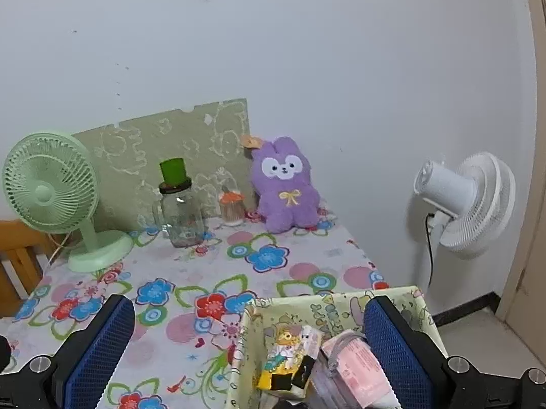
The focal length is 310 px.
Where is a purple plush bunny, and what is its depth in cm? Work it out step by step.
Position in the image: (280, 169)
Edges: (257, 191), (310, 178)
Apparent span = √((310 − 257)² + (191 − 178)²) = 55 px
Actual span ≈ 12.1 cm
Distance from the camera = focal length × actual span / apparent span = 310 × 12.1 / 55 = 68.2 cm
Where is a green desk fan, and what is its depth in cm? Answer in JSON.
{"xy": [48, 173], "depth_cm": 49.2}
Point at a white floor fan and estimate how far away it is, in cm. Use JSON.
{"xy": [472, 198], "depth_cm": 63.4}
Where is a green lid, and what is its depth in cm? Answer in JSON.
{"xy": [173, 169], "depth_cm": 62.0}
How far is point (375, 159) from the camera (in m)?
0.791
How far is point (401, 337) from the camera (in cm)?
8.3
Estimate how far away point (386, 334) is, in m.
0.091
